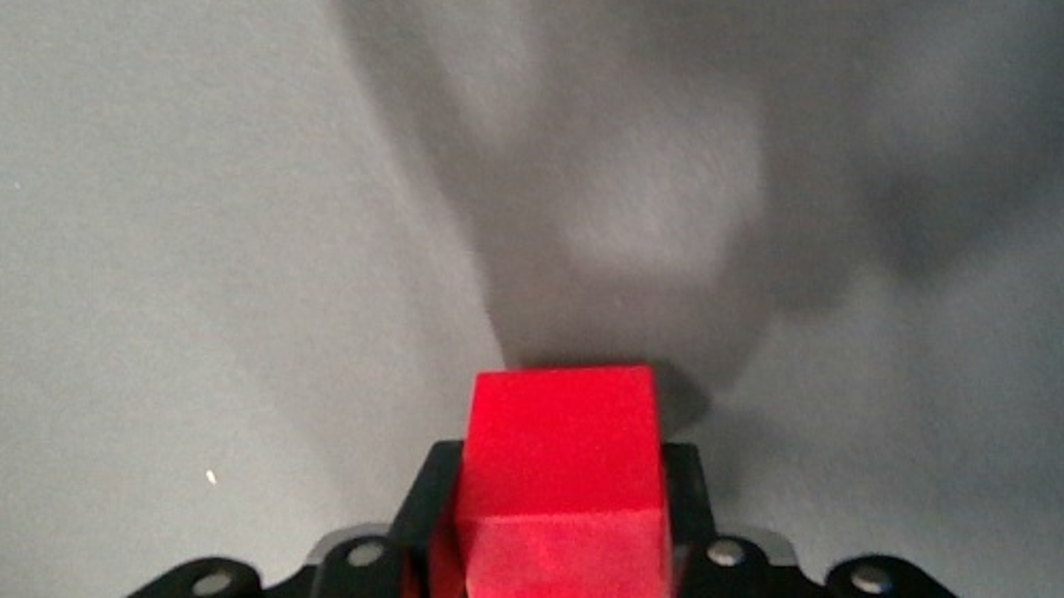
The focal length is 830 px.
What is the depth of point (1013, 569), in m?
0.176
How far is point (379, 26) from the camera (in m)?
0.132
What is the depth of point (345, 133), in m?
0.144
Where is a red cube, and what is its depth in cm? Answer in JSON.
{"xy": [560, 511], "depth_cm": 13.2}
